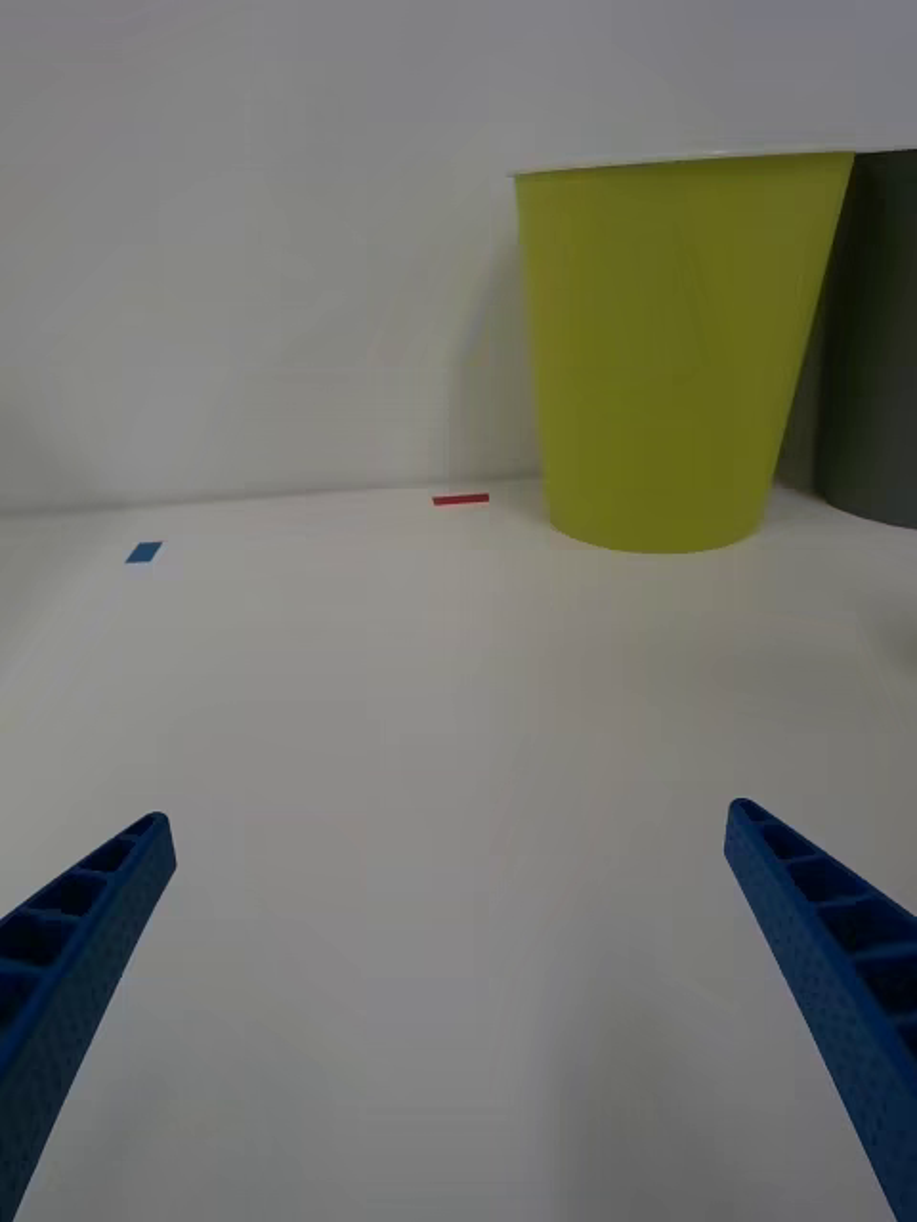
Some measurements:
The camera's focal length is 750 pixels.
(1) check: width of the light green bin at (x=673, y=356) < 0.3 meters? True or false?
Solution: True.
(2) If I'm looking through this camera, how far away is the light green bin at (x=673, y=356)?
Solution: I'd estimate 43.8 centimeters.
